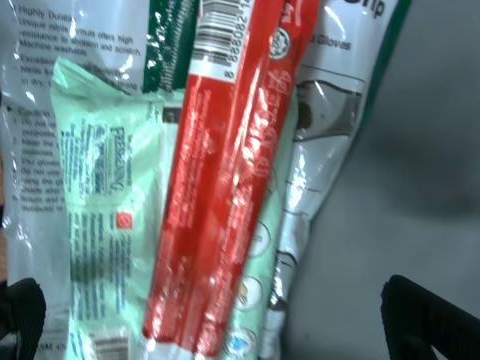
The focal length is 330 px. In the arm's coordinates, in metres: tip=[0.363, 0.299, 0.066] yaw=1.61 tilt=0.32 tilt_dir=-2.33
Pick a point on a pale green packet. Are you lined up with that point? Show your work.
Pale green packet: pixel (109, 200)
Spot straight below the gripper: (211, 292)
Error right in the picture ≈ -0.033 m
Error up in the picture ≈ 0.025 m
Picture right, in the arm's axes = (cos(yaw), sin(yaw)) = (cos(1.61), sin(1.61)) = (-0.039, 0.999)
Picture up, in the arm's axes = (-sin(yaw), cos(yaw)) = (-0.999, -0.039)
Move = error right × picture right + error up × picture up = -0.033 × (-0.039, 0.999) + 0.025 × (-0.999, -0.039) = (-0.024, -0.034) m
New position = tip + move = (0.363, 0.299) + (-0.024, -0.034) = (0.339, 0.265) m
Distance to move = √((-0.024)² + (-0.034)²) = 0.042 m
Lined up (within 0.02 m)? 0.042 ≥ 0.02, so no
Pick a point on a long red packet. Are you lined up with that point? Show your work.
Long red packet: pixel (233, 171)
Spot straight below the gripper: (211, 292)
Error right in the picture ≈ 0.005 m
Error up in the picture ≈ 0.037 m
Picture right, in the arm's axes = (cos(yaw), sin(yaw)) = (cos(1.61), sin(1.61)) = (-0.039, 0.999)
Picture up, in the arm's axes = (-sin(yaw), cos(yaw)) = (-0.999, -0.039)
Move = error right × picture right + error up × picture up = 0.005 × (-0.039, 0.999) + 0.037 × (-0.999, -0.039) = (-0.037, 0.004) m
New position = tip + move = (0.363, 0.299) + (-0.037, 0.004) = (0.326, 0.303) m
Distance to move = √((-0.037)² + 0.004²) = 0.037 m
Lined up (within 0.02 m)? 0.037 ≥ 0.02, so no
